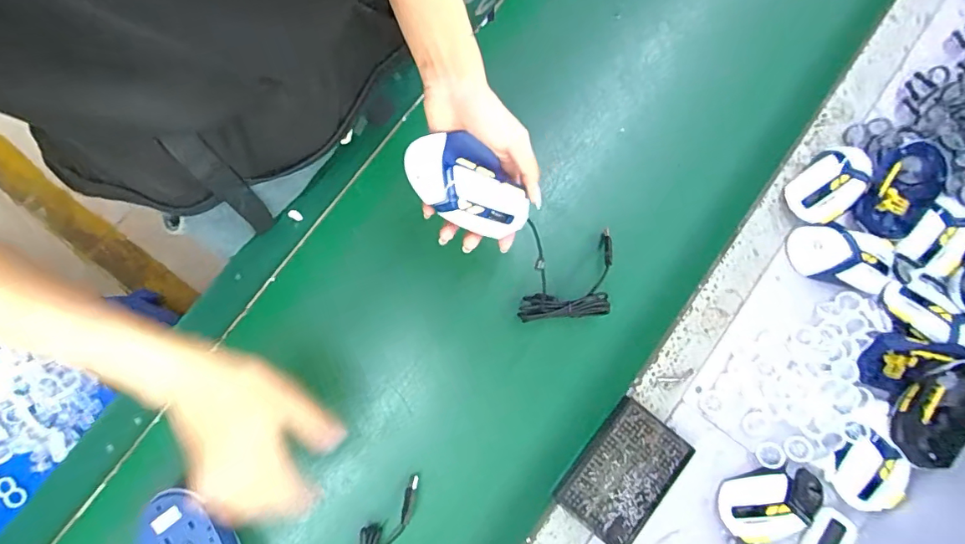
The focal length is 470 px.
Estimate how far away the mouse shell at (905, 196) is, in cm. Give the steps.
Endpoints: (934, 144), (866, 230)
Real span ~ 13.1 cm
Span in pixels = sqrt((934 - 866)**2 + (230 - 144)**2) = 110 px
Depth = focal length * real span / span in pixels = 470 * 13.1 / 110 = 56.0 cm
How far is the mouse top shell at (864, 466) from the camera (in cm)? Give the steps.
Endpoints: (843, 444), (899, 504)
Real span ~ 8.9 cm
Span in pixels = sqrt((899 - 843)**2 + (504 - 444)**2) = 82 px
Depth = focal length * real span / span in pixels = 470 * 8.9 / 82 = 51.0 cm
